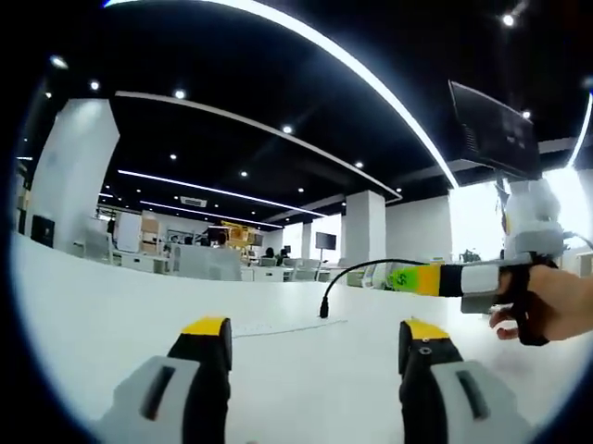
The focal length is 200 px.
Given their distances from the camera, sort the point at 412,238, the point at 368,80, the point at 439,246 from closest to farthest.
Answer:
the point at 368,80, the point at 439,246, the point at 412,238

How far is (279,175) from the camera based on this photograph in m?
4.32

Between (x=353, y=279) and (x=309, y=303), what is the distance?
120.59 inches

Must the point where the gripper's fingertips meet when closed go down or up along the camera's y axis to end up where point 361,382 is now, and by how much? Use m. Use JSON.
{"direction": "down", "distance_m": 0.097}

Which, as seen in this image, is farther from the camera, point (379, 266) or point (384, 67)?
point (379, 266)

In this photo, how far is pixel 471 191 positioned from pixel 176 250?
551.9 centimetres

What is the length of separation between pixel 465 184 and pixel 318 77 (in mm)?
4113

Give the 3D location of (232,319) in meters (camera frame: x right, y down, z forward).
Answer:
(-0.142, 0.166, 0.303)

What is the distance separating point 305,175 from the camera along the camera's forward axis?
14.040 feet

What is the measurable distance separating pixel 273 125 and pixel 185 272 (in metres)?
2.57

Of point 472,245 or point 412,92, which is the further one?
point 472,245

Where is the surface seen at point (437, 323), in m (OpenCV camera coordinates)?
(0.242, 0.183, 0.281)

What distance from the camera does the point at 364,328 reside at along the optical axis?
0.30m

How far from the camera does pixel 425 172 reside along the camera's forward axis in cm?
362.2

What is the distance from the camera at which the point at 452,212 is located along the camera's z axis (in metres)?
3.83

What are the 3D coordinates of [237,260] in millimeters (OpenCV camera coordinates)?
(-528, 238, 1324)

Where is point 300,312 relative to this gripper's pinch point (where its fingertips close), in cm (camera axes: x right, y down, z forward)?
(-2.1, 13.9, 28.3)

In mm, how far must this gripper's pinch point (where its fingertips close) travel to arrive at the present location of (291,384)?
95

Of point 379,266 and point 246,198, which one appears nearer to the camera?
point 379,266

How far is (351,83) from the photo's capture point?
6.174ft

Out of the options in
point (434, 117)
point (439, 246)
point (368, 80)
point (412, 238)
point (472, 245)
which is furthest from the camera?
point (412, 238)

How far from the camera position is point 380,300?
1.855 ft

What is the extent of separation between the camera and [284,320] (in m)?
0.34

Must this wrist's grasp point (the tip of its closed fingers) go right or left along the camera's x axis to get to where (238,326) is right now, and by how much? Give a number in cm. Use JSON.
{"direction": "left", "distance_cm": 11.5}

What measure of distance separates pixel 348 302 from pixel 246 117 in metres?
2.65

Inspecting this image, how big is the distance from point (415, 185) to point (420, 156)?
1220 millimetres

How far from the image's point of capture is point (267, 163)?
3.82 metres
